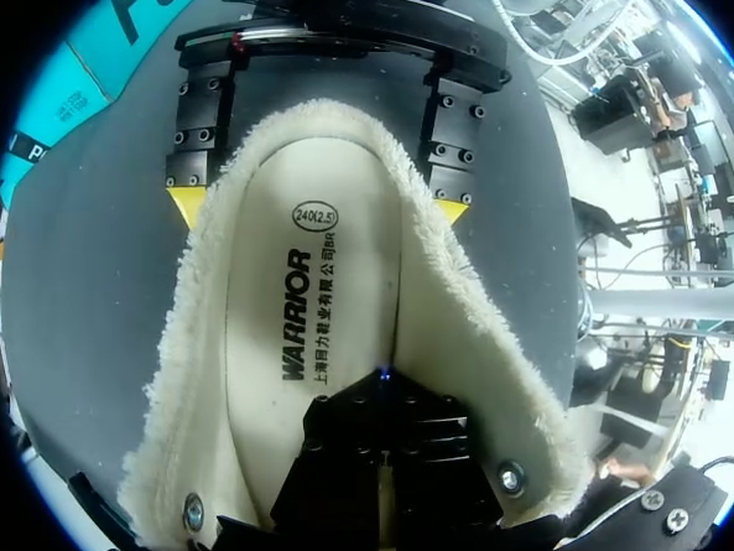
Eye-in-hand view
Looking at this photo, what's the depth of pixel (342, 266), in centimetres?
Pixel (342, 266) sits about 9.9 centimetres away.

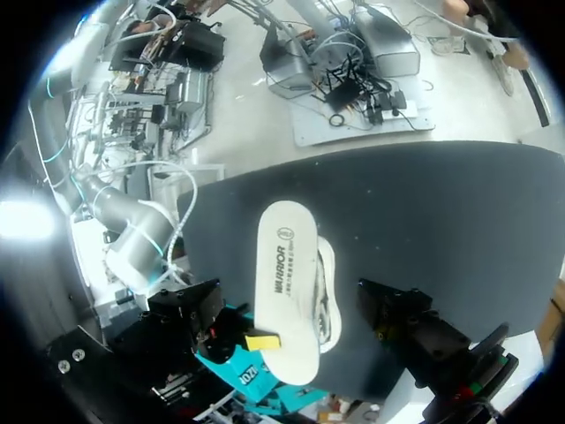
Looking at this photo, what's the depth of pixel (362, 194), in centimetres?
Pixel (362, 194) sits about 27.1 centimetres away.

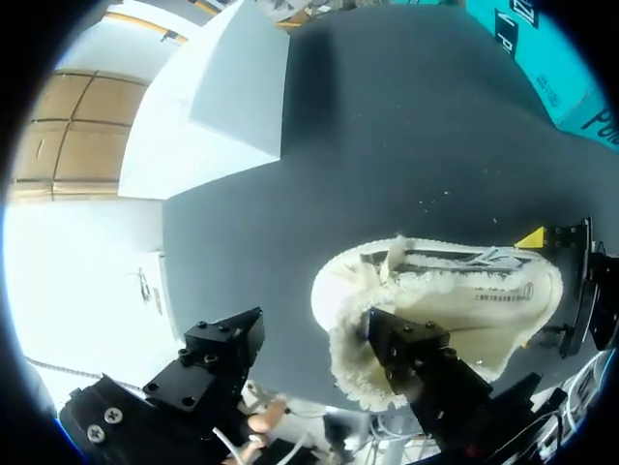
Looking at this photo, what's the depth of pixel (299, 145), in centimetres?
Pixel (299, 145) sits about 23.8 centimetres away.

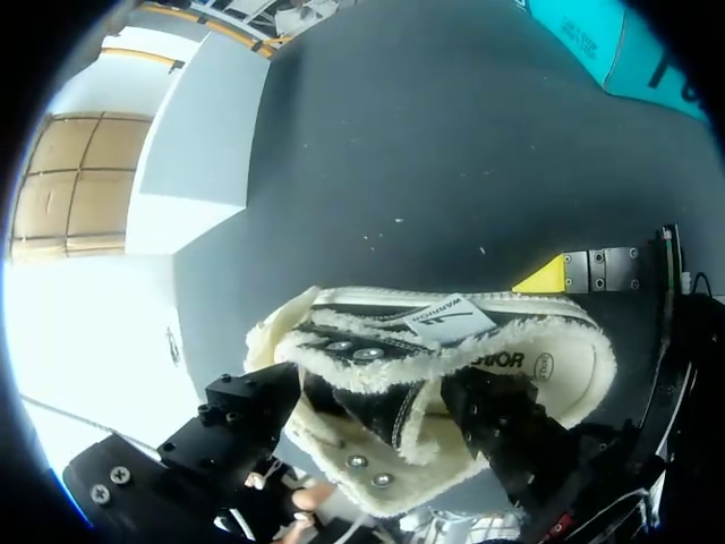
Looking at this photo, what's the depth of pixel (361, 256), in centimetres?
Pixel (361, 256) sits about 18.3 centimetres away.

